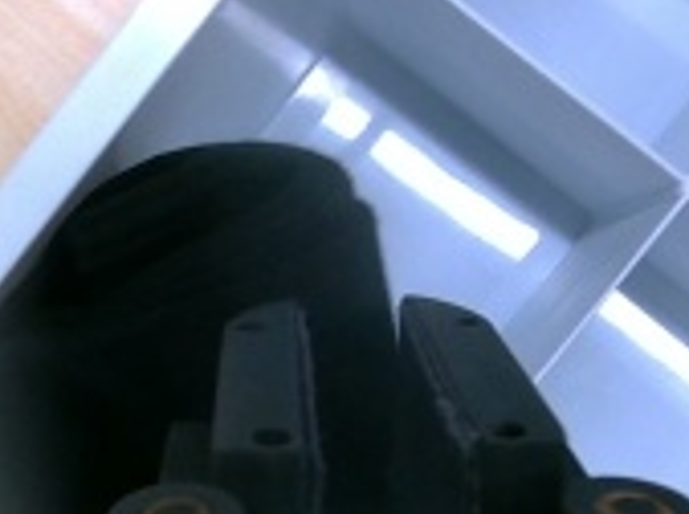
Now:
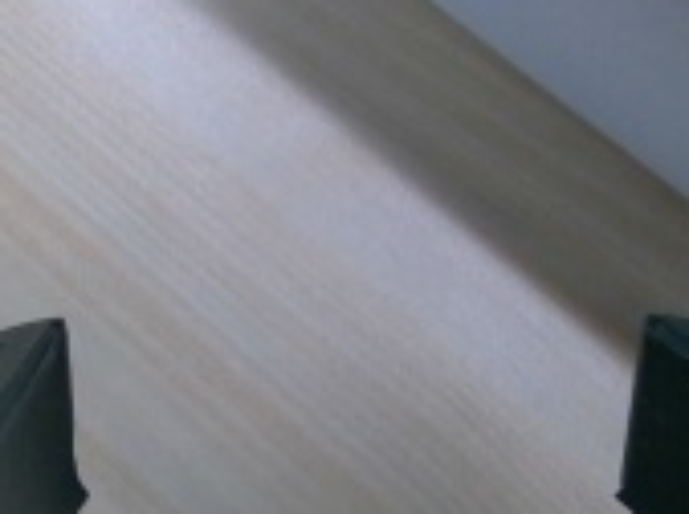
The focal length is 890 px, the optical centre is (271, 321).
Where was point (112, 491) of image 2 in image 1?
out of view
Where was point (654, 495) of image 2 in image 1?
on the gripper
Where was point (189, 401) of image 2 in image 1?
out of view
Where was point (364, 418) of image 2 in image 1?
out of view
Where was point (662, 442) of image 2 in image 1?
on the gripper
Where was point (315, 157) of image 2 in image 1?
out of view
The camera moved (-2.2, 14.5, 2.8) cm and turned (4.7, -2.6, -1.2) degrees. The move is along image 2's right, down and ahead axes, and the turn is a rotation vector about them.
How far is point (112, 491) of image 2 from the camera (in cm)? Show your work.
In image 1: out of view, so can't triangulate
Estimated depth ≈ 17.6 cm
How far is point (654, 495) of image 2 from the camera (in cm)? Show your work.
In image 1: it moves with the camera, so can't triangulate
Estimated depth ≈ 9.5 cm
